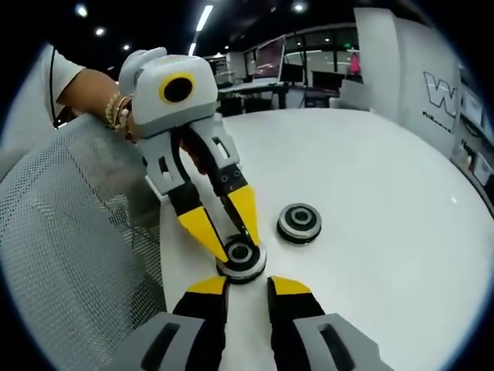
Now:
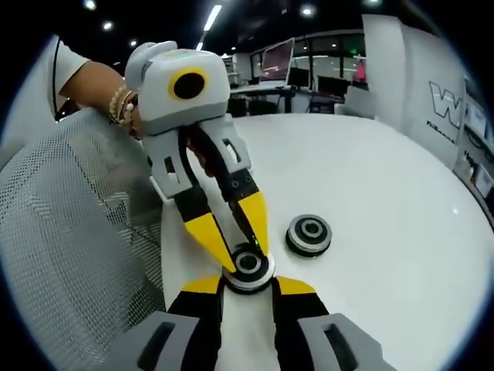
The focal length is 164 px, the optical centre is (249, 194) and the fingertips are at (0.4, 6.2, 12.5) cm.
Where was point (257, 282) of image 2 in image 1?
[248, 271]
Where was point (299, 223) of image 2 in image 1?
[289, 212]
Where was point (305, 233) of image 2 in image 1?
[295, 221]
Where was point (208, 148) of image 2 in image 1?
[200, 146]
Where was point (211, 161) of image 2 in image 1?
[202, 159]
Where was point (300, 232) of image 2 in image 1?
[290, 220]
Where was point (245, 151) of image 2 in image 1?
[233, 147]
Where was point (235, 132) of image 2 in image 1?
[224, 130]
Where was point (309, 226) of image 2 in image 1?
[299, 214]
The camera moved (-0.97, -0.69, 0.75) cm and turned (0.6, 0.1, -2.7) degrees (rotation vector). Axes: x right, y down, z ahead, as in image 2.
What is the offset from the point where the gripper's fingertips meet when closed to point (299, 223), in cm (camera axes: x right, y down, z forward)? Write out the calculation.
In image 1: (289, 212)
Lens distortion: too large to triangulate
Estimated depth ≈ 14.5 cm
Right of the camera ≈ 4.7 cm
Down from the camera ≈ 2.7 cm
Offset = (right, down, depth) - fingertips = (4.7, 2.7, 14.5) - (0.4, 6.2, 12.5) = (4.3, -3.5, 2.0) cm
Between the fingers? no
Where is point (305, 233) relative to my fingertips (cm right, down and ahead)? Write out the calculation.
In image 1: (295, 221)
Lens distortion: too large to triangulate
Estimated depth ≈ 13.2 cm
Right of the camera ≈ 4.8 cm
Down from the camera ≈ 3.4 cm
Offset = (right, down, depth) - fingertips = (4.8, 3.4, 13.2) - (0.4, 6.2, 12.5) = (4.4, -2.8, 0.7) cm
Between the fingers? no
